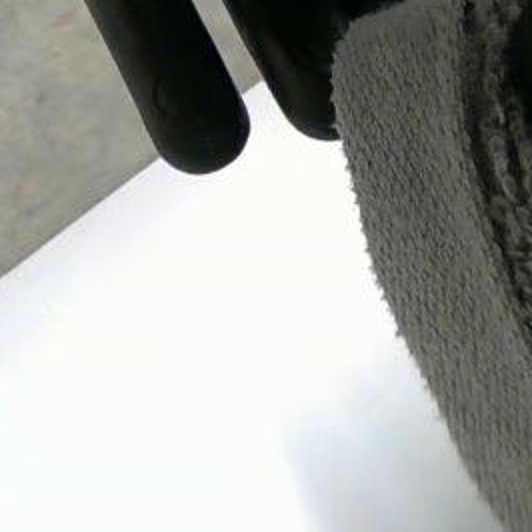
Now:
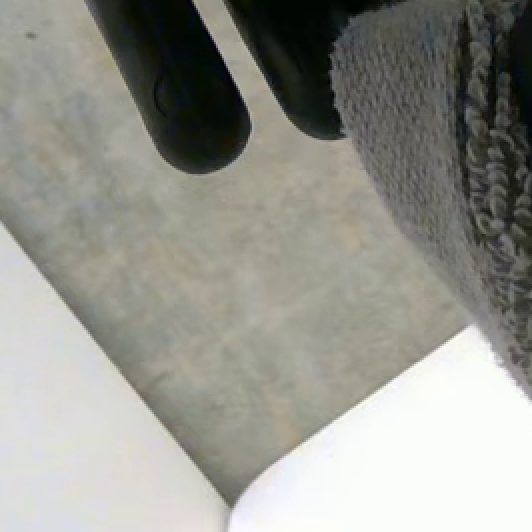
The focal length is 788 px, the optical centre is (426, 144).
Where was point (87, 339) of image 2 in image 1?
out of view
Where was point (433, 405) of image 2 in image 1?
[3, 331]
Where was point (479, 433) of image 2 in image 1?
[45, 360]
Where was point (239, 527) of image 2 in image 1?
out of view
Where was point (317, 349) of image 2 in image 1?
out of view
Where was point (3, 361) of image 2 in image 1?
out of view
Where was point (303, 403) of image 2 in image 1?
out of view
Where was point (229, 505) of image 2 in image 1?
out of view
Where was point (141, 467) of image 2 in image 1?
out of view
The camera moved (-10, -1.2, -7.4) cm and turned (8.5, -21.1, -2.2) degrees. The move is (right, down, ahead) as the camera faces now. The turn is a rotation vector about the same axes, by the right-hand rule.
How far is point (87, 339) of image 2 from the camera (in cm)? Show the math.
Same point in image 1: out of view, so can't triangulate
Depth by eye ≈ 73.0 cm
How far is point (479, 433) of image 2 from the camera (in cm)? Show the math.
Same point in image 1: (45, 360)
Lens distortion: small
Corrected for the turn = (45, 360) rotated by (-8.5, 21.1, 2.2) degrees = (342, 454)
Disparity in x = 342 - 479 = -137 px
Pixels from centre = 342 - 426 = -84 px
Depth = (focal length × move right - pixels from centre × move ahead) / disparity = (788 × (-10) - (-84) × (-7.4)) / (-137) = (-7880 - 621.6) / (-137) = -8501.6 / (-137) = 62.1 cm
